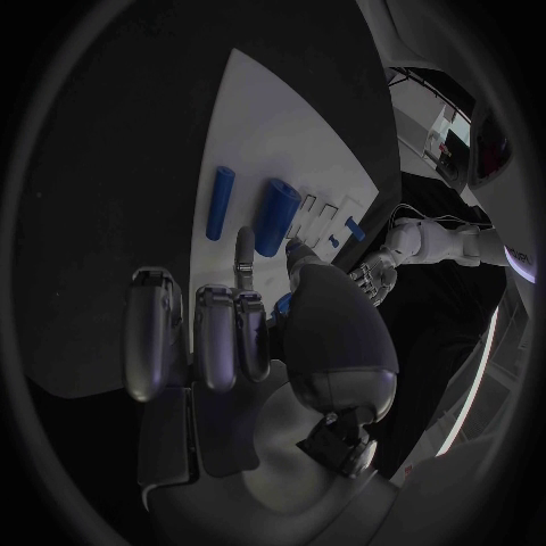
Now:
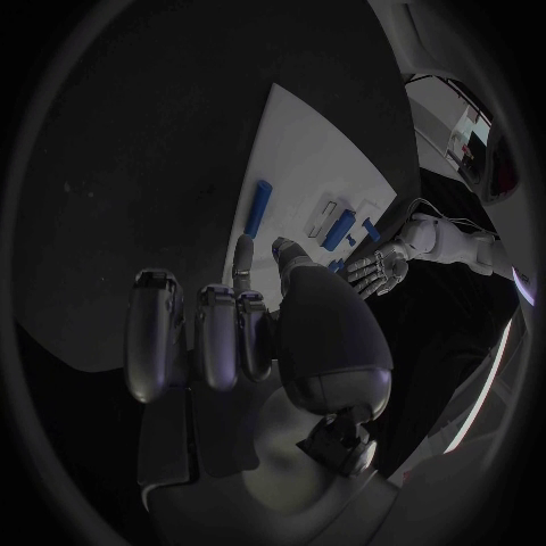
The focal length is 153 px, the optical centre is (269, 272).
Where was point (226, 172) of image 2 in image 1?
[181, 157]
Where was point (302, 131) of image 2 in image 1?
[270, 106]
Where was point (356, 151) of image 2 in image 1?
[335, 137]
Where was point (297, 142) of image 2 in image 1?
[265, 119]
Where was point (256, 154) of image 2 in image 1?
[215, 133]
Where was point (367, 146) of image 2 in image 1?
[348, 132]
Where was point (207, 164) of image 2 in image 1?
[157, 148]
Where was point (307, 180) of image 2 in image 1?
[280, 167]
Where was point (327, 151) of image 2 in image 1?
[301, 133]
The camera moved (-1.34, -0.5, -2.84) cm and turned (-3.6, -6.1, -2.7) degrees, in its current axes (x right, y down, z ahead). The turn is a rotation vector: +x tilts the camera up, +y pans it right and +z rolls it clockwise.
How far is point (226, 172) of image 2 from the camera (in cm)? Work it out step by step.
Same point in image 1: (181, 157)
Lens distortion: too large to triangulate
Depth ≈ 11.5 cm
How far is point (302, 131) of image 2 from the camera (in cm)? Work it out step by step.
Same point in image 1: (270, 106)
Lens distortion: too large to triangulate
Depth ≈ 10.6 cm
